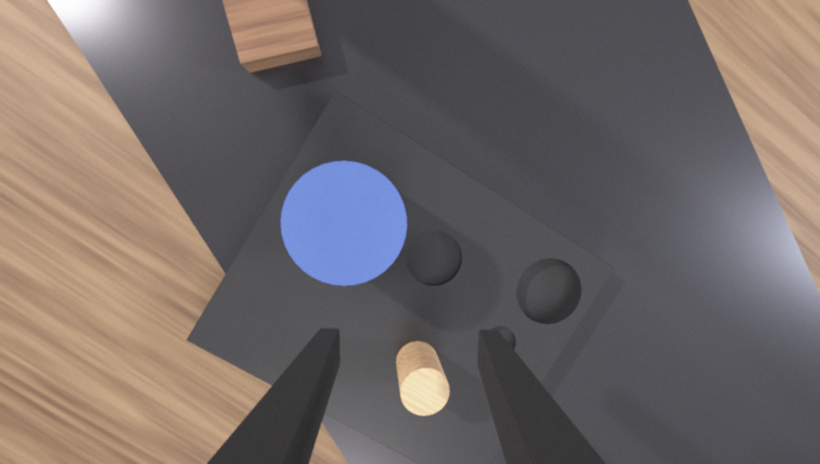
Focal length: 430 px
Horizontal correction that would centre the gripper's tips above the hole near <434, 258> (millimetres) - 29 mm
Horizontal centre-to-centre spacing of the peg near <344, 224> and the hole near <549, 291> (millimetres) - 127 mm
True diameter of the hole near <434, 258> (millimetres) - 33 mm
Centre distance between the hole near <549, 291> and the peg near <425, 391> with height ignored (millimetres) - 91 mm
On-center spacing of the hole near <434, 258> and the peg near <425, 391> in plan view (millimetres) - 63 mm
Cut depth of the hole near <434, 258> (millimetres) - 4 mm
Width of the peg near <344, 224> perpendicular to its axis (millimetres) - 53 mm
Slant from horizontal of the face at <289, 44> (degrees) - 0°
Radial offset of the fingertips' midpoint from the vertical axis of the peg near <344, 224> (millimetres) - 49 mm
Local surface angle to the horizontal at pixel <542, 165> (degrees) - 0°
